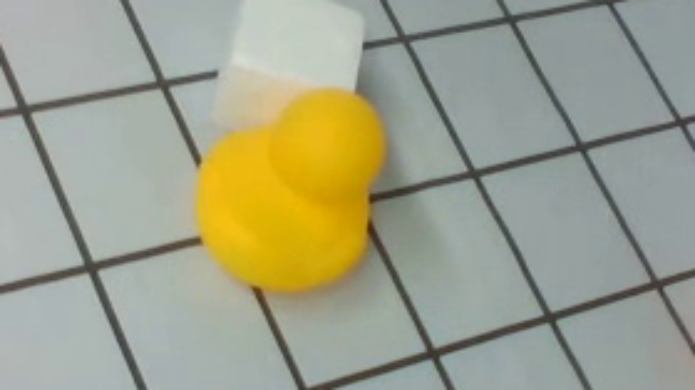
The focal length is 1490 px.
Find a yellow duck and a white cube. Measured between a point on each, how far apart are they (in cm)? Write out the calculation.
Yellow duck: at (284, 190), depth ≈ 38.2 cm
White cube: at (301, 40), depth ≈ 40.5 cm
Gap in the image plane ≈ 4.2 cm
Depth gap = 40.5 - 38.2 = 2.3 cm
Straight-line distance = sqrt(gap in the image plane^2 + depth gap^2) = sqrt(4.2^2 + 2.3^2) = 4.8 cm
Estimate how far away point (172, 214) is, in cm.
39.5
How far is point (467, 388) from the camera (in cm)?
40.2
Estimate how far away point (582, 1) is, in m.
0.481
